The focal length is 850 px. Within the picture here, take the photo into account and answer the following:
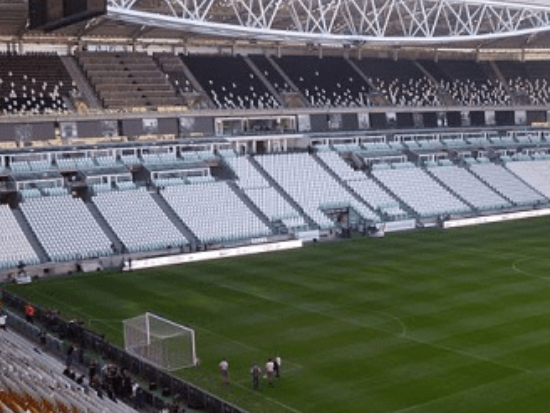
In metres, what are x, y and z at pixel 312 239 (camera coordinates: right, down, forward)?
(2.46, 2.14, 55.66)

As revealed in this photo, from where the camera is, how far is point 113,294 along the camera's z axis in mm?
40787

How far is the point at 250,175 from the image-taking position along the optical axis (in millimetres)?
60949

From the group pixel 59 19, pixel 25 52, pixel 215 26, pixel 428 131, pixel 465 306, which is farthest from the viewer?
pixel 428 131

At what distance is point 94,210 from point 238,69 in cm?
2189

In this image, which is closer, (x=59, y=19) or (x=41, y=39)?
(x=59, y=19)

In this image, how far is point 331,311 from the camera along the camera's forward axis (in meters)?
36.3

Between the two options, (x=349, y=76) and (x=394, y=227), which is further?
(x=349, y=76)

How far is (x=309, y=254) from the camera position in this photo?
50706mm

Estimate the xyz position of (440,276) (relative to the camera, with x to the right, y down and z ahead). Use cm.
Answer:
(831, 351, 4289)

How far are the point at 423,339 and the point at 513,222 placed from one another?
32.8 m

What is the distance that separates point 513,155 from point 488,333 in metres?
45.1

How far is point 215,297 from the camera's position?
130 feet

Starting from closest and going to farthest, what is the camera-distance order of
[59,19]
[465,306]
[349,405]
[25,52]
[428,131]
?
[59,19]
[349,405]
[465,306]
[25,52]
[428,131]

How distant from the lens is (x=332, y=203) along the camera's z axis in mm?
60102

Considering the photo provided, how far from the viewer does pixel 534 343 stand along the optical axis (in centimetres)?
3081

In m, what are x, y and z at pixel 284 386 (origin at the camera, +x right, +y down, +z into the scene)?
(0.30, 5.85, 27.46)

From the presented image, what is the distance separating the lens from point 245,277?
43957mm

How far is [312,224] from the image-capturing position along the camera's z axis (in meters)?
56.8

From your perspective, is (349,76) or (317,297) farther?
(349,76)

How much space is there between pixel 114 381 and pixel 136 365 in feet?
9.57

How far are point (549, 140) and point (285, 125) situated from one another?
26.1 m

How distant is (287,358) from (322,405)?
15.2 ft
